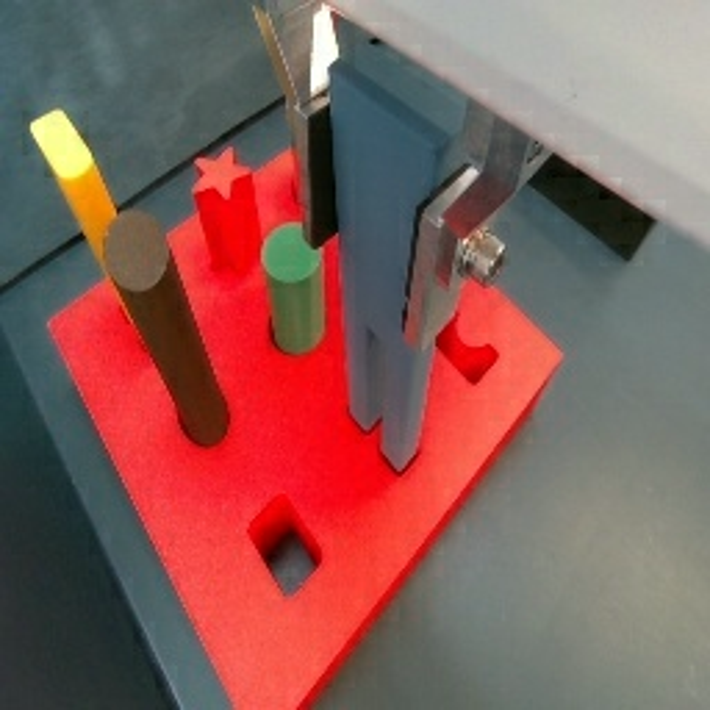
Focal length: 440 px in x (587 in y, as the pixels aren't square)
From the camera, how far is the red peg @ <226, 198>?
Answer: 9.8 inches
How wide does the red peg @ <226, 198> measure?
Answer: 1.4 inches
